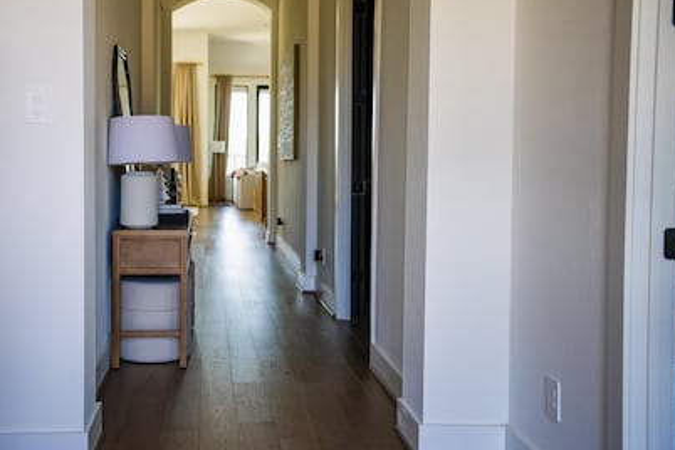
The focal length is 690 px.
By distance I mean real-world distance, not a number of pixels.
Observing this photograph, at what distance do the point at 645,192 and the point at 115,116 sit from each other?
2.41 meters

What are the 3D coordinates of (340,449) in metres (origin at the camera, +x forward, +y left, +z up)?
(2.62, 0.00, -0.83)

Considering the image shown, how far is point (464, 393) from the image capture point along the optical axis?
8.25ft

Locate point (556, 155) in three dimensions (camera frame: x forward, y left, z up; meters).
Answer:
(2.15, -0.65, 0.21)

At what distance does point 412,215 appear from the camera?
101 inches

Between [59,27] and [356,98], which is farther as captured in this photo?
[356,98]

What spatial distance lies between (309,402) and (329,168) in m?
2.07

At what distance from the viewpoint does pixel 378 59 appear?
11.2ft

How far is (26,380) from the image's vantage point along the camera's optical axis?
2.26m

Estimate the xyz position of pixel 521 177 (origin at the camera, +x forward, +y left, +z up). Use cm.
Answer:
(237, -61, 16)

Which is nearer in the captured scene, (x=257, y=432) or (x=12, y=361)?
(x=12, y=361)

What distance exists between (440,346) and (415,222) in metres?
0.44

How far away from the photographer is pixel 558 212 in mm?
2149

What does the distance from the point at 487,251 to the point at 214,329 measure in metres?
2.28

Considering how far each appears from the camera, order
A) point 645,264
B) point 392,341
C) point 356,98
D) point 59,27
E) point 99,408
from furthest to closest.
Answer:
point 356,98, point 392,341, point 99,408, point 59,27, point 645,264

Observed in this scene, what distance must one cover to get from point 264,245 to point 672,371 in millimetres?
6410

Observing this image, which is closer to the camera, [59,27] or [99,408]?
[59,27]

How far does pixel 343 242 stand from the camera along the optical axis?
451cm

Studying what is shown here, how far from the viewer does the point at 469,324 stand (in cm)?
248

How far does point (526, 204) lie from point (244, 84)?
41.7 ft

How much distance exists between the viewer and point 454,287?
2.46 metres

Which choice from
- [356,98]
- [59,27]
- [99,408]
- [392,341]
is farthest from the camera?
[356,98]

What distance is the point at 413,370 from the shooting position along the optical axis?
8.55 feet
